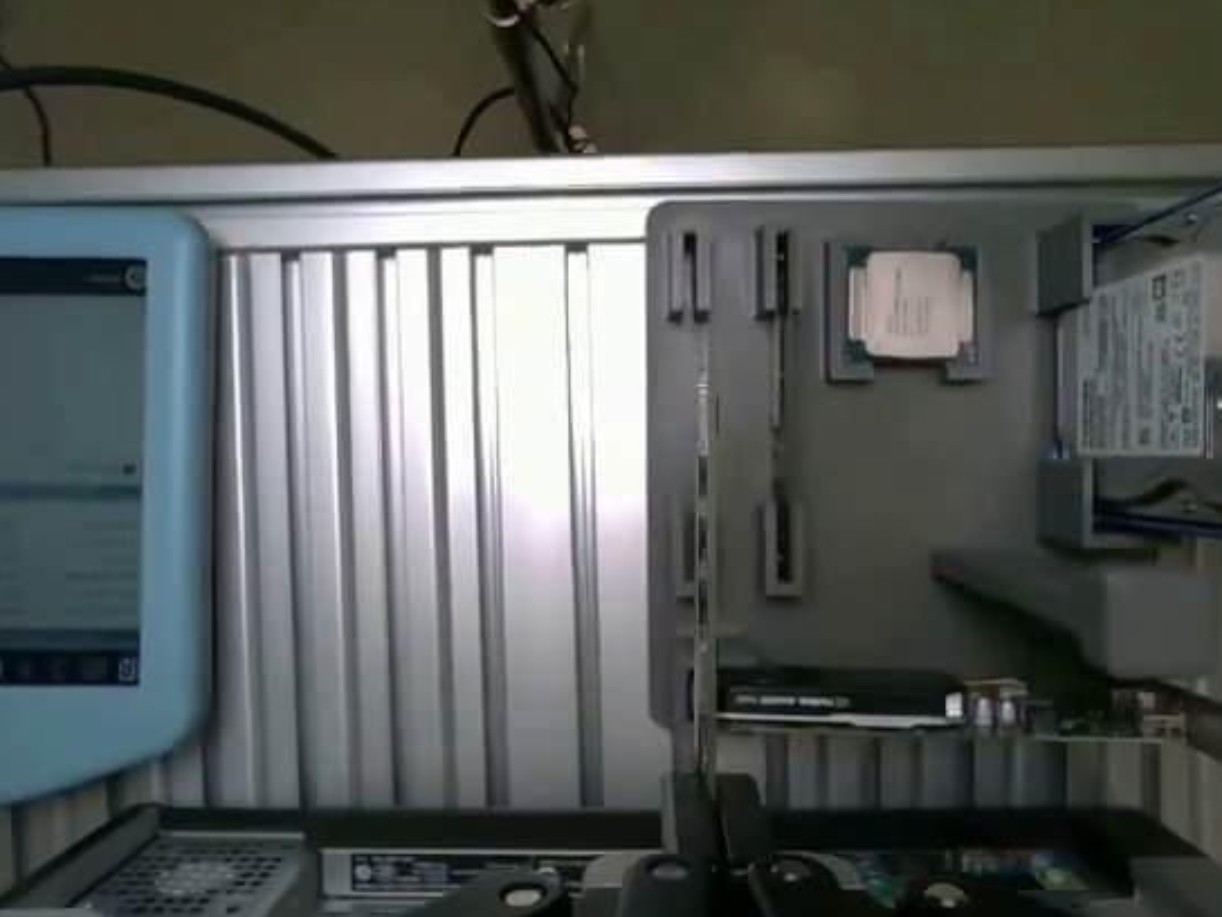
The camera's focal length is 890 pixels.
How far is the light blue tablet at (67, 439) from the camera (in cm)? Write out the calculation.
Real size ~ 22.0 cm
Endpoints: (67, 207), (67, 785)
Size in pixels = 785 - 207 = 578 px
Depth = focal length * real size / size in pixels = 890 * 22.0 / 578 = 33.9 cm
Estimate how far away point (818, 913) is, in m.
0.096
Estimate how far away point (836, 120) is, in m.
1.241
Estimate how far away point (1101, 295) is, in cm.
32.4
